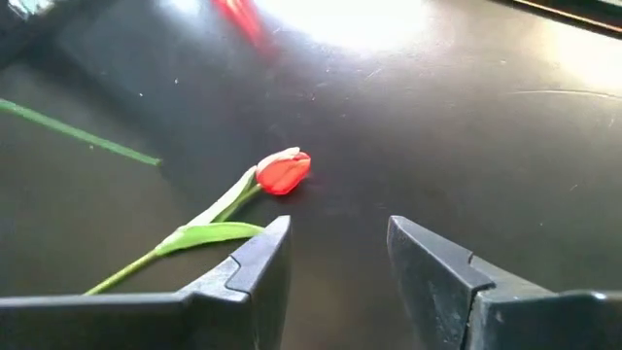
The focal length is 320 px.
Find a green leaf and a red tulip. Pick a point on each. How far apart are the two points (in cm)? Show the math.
Green leaf: at (190, 236), depth ≈ 26.6 cm
Red tulip: at (284, 166), depth ≈ 26.2 cm
Difference in the image plane ≈ 9.9 cm
Depth difference = 26.6 − 26.2 = 0.4 cm
Distance = √(difference in the image plane² + depth difference²) = √(9.9² + 0.4²) = 9.9 cm
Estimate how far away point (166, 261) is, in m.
0.272
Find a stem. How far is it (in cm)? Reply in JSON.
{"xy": [130, 268], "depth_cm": 27.4}
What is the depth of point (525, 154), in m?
0.259
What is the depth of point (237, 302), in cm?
5.2
